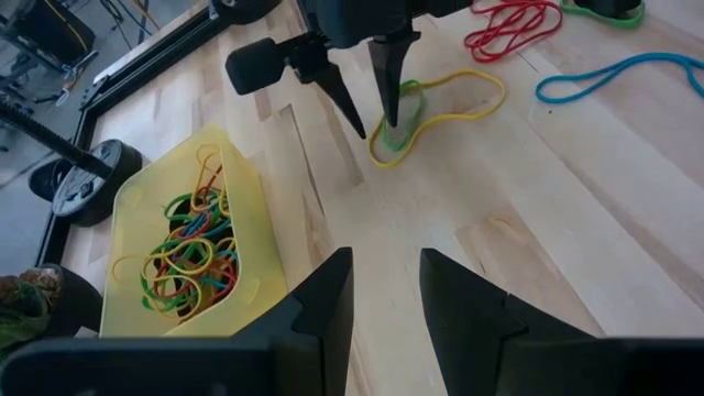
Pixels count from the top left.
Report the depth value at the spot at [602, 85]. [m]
0.256 metres or so.

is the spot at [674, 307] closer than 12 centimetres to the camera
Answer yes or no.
No

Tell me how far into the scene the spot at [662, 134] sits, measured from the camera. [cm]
I'd estimate 22.2 centimetres.

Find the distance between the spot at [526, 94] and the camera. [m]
Depth: 0.280 metres.

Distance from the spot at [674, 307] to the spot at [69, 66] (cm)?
Estimated: 466.2 centimetres.

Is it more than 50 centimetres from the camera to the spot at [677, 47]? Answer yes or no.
No

